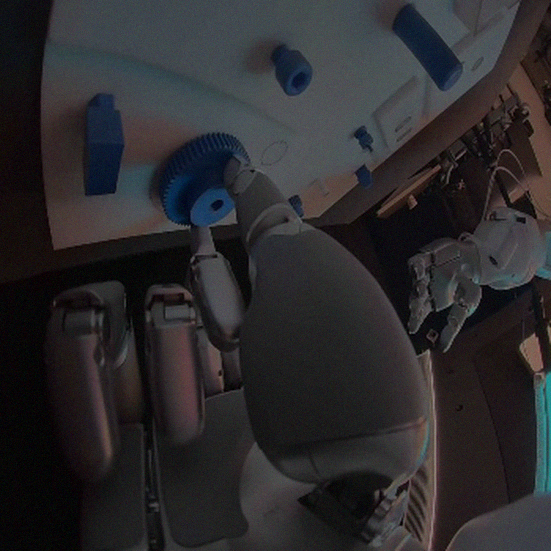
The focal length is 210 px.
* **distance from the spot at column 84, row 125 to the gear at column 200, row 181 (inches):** 2.6
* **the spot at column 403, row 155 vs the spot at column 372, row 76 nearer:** spot at column 372, row 76
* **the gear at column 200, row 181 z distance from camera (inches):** 4.4
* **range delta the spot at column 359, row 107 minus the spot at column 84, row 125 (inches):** 3.6
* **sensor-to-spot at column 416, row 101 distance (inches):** 6.3
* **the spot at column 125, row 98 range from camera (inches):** 2.3
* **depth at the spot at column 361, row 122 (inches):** 6.6
